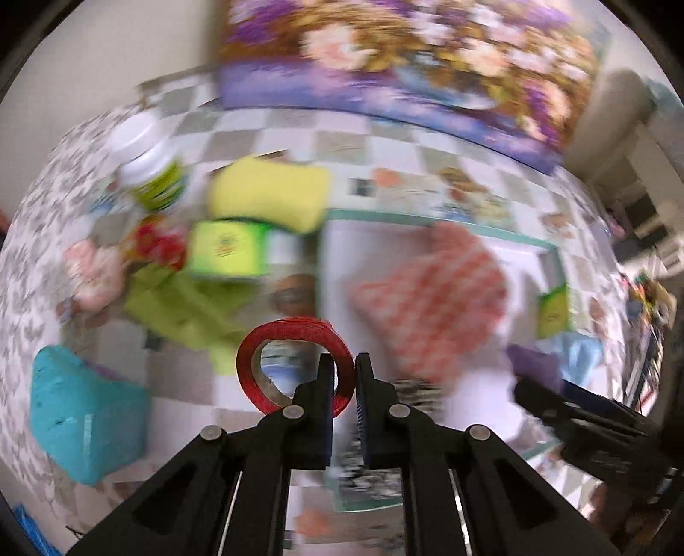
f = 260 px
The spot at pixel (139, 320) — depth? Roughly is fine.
approximately 0.18 m

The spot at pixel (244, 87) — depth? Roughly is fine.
approximately 0.25 m

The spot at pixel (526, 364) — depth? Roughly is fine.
approximately 0.13 m

